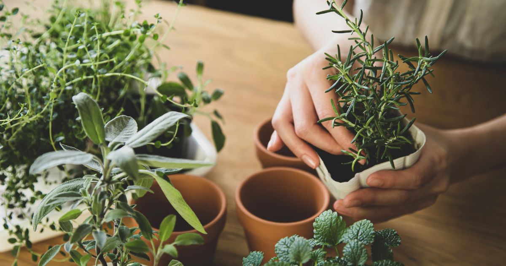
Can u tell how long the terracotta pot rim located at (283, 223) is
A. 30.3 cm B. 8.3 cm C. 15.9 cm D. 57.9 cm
B. 8.3 cm
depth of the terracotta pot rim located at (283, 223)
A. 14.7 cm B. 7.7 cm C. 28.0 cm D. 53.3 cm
D. 53.3 cm
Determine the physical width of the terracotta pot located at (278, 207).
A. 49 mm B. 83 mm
B. 83 mm
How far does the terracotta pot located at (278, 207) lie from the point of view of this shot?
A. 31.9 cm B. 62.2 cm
B. 62.2 cm
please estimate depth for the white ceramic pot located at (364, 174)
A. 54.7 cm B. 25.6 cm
A. 54.7 cm
